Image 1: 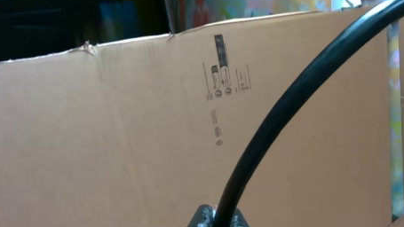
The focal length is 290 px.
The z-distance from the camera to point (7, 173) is 17.1 inches.
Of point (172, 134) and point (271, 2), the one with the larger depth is point (271, 2).
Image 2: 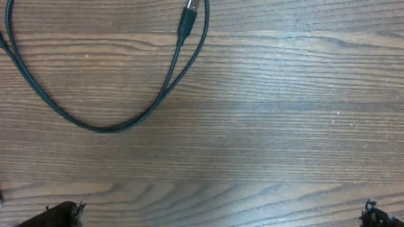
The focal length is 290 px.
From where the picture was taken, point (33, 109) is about 12.8 inches away.
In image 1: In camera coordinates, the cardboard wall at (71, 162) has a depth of 18.5 inches.
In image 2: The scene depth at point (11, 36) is 12.4 inches.
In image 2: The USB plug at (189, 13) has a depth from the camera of 11.7 inches.
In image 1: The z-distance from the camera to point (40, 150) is 17.7 inches.
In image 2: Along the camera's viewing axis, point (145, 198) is 12.8 inches out.
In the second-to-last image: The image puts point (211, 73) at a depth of 22.5 inches.
